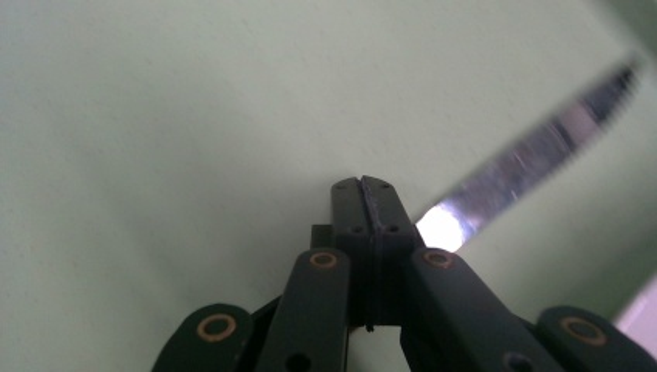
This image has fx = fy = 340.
How far back from the lens is point (561, 154)? Roughly is fine. Tell me briefly.

Maybe 4 inches.

Distance of point (275, 268) from the lens? Roughly is fine. Tell me briefly.

Somewhere near 4 inches.

Along the viewing direction, how far away is point (389, 58)? Roughly is fine. Answer in a sentence.

The depth is 4 inches.

Find the depth of point (67, 56). Roughly is fine. Answer in a sentence.

I'd estimate 5 inches.

